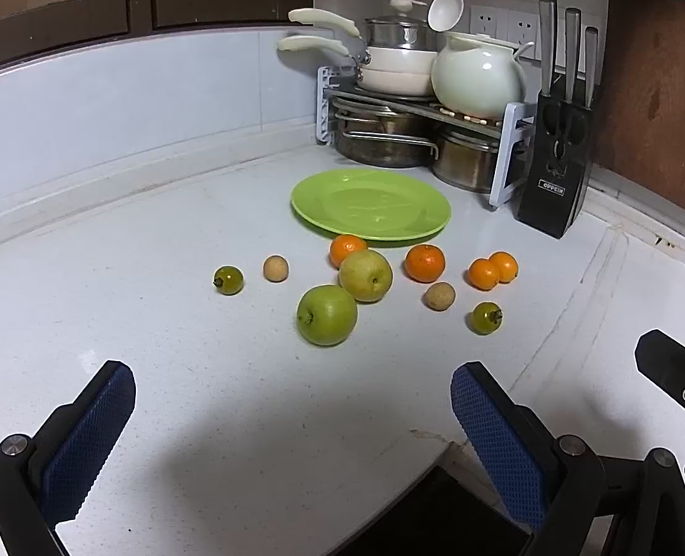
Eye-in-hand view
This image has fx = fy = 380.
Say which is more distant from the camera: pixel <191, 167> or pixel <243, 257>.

Pixel <191, 167>.

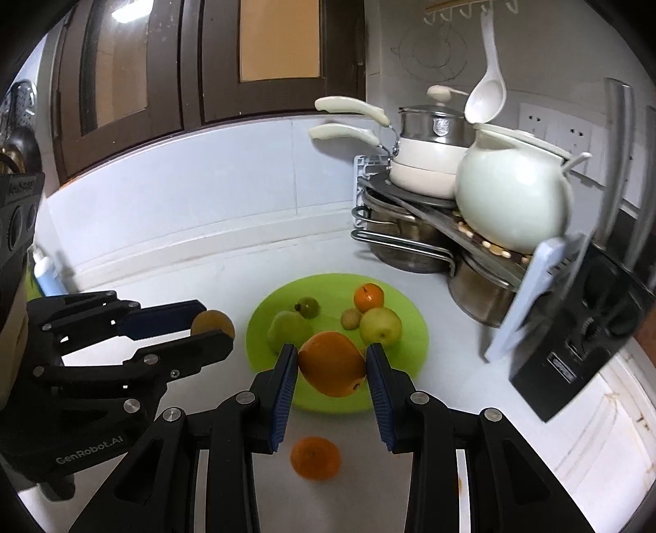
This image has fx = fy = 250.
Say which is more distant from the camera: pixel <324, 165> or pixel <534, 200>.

Pixel <324, 165>.

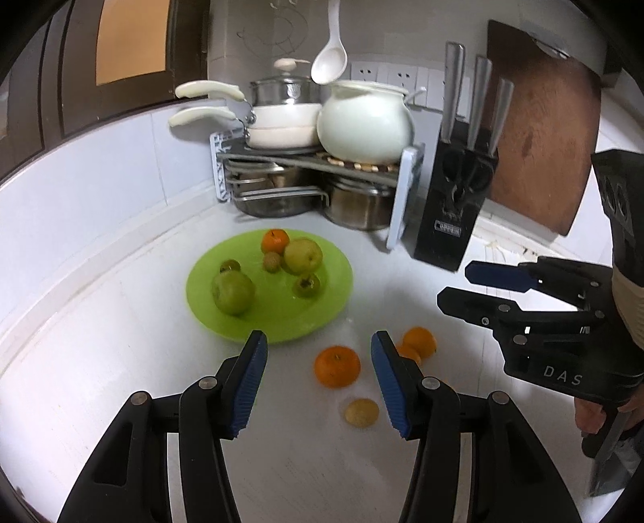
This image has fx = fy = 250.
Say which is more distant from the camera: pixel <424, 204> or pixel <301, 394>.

Pixel <424, 204>.

